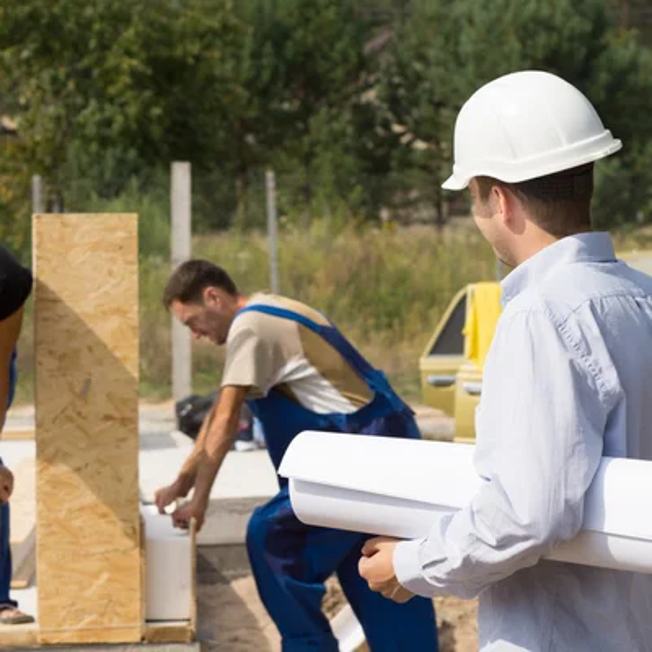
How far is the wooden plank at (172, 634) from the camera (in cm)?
1081.4
